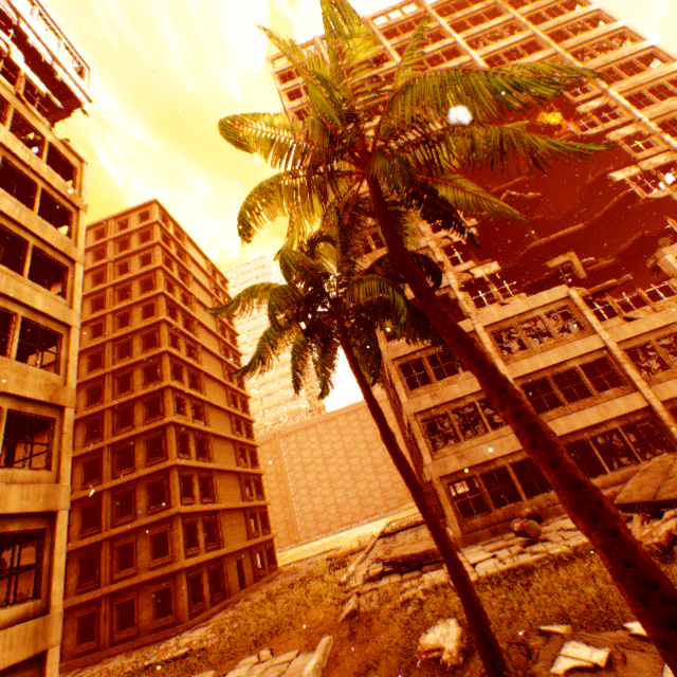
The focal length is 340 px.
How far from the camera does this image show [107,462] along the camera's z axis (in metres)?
24.3

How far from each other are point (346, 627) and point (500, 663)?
839cm

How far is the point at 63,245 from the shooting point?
12.8 meters

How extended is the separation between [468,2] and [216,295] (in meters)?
38.0

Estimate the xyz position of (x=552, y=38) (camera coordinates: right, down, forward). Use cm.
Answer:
(1714, -2399, 2708)

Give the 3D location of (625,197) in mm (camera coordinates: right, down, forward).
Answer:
(18652, -9172, 21984)

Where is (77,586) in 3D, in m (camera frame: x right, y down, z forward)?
(-16.56, 15.76, 21.50)

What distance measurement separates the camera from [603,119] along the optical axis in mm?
23234

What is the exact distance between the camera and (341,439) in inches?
2402

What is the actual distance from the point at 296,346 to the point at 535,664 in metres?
6.26

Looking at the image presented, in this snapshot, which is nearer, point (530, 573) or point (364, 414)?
point (530, 573)

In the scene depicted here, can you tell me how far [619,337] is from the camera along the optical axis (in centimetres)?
1606

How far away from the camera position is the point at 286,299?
6121 mm

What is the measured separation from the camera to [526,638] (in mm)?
5391

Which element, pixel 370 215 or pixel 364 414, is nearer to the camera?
pixel 370 215

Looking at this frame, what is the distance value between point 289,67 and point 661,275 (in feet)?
123

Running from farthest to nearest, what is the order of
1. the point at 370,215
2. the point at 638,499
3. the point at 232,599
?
the point at 232,599 → the point at 638,499 → the point at 370,215

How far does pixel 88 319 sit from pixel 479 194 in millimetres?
33778

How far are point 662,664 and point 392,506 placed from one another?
5586cm

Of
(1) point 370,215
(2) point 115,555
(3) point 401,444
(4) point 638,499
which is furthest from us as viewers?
(3) point 401,444

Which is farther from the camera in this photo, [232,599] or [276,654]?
[232,599]

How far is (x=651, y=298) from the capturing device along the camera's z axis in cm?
2297

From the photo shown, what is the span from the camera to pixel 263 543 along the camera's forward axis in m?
32.1
